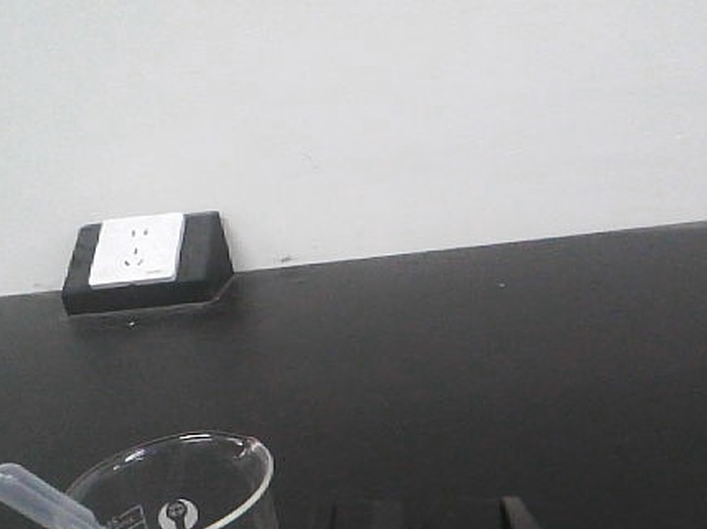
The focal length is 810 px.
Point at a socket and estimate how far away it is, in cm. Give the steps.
Pixel: (142, 254)
Edge pixels: (68, 269), (229, 253)
Apparent size = sqrt((229 - 68)^2 + (269 - 253)^2) = 162 px
Physical size ≈ 15.2 cm
Depth = focal length * physical size / apparent size = 810 * 15.2 / 162 = 76.0 cm
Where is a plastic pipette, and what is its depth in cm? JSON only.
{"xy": [55, 514], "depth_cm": 26.3}
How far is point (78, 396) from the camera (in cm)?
61.7
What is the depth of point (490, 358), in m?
0.582
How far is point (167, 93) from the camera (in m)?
0.783
